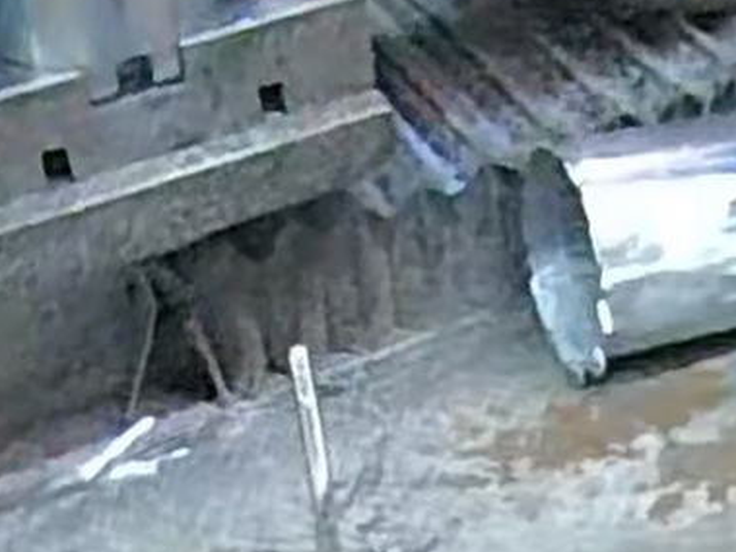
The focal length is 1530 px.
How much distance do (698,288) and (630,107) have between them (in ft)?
0.33

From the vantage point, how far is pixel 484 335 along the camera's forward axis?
2.197 feet

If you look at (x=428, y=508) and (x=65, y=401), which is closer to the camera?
(x=428, y=508)

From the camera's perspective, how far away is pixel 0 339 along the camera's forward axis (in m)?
0.61

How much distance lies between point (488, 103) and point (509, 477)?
0.584 feet

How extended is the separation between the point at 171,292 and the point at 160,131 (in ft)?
0.28

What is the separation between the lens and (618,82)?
26.66 inches

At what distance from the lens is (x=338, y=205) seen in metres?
0.63

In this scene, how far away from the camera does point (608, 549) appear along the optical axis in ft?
1.78

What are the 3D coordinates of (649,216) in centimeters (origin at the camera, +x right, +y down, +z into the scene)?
(10.8, -2.3, 58.8)

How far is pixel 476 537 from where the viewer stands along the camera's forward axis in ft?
1.84

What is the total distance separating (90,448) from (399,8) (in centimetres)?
25.8

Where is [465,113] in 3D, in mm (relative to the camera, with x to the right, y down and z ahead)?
(43, -72, 673)

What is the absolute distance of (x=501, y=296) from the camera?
0.68 metres

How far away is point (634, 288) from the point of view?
59.2 cm

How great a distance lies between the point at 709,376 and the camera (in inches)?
24.65

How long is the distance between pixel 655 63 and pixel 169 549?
301 millimetres

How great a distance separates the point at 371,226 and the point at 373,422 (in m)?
0.08

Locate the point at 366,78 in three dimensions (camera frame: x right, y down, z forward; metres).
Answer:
(-0.001, -0.071, 0.554)
